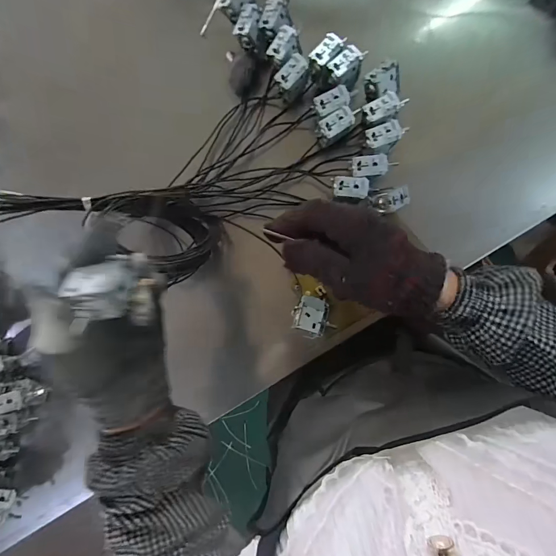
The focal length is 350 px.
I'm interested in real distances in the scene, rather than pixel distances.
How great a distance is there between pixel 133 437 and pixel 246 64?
443 mm

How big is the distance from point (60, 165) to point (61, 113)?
86 mm

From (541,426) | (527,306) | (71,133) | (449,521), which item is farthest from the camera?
(71,133)

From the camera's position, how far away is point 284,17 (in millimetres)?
427

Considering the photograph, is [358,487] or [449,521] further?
[358,487]

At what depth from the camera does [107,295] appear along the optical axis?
9.28 inches

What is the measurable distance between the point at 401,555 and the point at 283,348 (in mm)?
466

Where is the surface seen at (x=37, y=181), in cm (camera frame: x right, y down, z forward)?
(-41.3, -16.6, 59.5)

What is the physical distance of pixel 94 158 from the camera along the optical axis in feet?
2.139

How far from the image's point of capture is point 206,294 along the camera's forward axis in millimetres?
609

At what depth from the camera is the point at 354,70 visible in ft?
1.345

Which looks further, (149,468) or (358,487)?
(149,468)

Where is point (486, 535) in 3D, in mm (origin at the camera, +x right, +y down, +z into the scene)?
(103, 127, 172)

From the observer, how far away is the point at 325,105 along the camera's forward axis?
407 mm

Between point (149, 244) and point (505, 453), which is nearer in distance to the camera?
point (505, 453)

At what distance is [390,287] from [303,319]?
0.175 metres

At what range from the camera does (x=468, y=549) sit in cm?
17.2

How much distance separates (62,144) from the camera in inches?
24.07

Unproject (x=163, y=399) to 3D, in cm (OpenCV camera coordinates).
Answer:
(-10.0, 10.6, 30.3)

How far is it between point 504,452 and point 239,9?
1.706ft

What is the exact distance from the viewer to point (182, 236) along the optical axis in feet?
1.563

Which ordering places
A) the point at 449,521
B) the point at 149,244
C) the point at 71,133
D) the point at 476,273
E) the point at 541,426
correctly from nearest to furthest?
the point at 449,521
the point at 541,426
the point at 476,273
the point at 149,244
the point at 71,133

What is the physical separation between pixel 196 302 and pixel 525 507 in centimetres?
50.8
